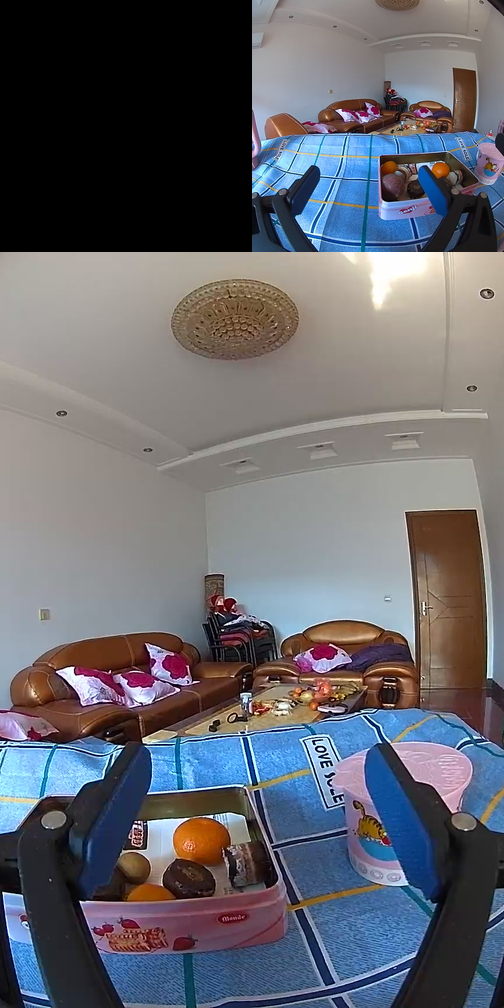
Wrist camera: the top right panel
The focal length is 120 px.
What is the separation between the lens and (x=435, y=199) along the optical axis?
68mm

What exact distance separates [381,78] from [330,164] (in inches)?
171.57

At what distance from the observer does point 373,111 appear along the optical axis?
3090 mm

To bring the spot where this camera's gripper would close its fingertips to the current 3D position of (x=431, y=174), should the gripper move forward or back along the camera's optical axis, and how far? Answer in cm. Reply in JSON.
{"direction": "back", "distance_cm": 3.9}

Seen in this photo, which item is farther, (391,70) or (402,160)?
(391,70)

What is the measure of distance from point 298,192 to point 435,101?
4.264 metres

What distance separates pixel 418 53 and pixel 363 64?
2.114 metres

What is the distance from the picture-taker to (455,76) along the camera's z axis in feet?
10.386

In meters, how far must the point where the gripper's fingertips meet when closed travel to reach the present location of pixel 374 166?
0.187

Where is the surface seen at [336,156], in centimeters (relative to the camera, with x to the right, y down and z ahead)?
(-11.8, 8.7, 31.6)

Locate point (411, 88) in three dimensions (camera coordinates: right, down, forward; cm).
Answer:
(123.9, -136.3, 402.7)

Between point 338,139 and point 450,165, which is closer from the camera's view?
point 450,165

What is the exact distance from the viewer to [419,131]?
168.6 centimetres

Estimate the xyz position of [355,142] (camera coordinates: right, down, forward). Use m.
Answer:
(-0.066, 0.048, 0.349)

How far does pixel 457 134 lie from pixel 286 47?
2800 mm

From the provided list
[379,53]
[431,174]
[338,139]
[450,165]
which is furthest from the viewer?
[379,53]

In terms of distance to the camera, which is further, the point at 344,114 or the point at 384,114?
the point at 384,114

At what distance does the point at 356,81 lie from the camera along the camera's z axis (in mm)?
3226

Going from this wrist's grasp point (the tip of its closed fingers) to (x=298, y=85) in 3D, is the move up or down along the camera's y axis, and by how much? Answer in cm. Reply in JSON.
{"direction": "up", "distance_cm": 88.0}

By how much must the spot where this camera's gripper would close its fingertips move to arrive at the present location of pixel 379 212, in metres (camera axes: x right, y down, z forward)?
(0.016, 0.096, 0.026)

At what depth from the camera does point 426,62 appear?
3.567m

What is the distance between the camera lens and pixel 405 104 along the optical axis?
160.48 inches

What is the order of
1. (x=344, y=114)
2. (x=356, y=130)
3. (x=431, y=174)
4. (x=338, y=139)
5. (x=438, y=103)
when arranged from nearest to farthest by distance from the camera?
(x=431, y=174)
(x=338, y=139)
(x=356, y=130)
(x=344, y=114)
(x=438, y=103)

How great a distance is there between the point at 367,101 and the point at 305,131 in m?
2.494

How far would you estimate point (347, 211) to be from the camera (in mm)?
160

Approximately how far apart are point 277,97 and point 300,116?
656mm

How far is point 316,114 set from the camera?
231.5 centimetres
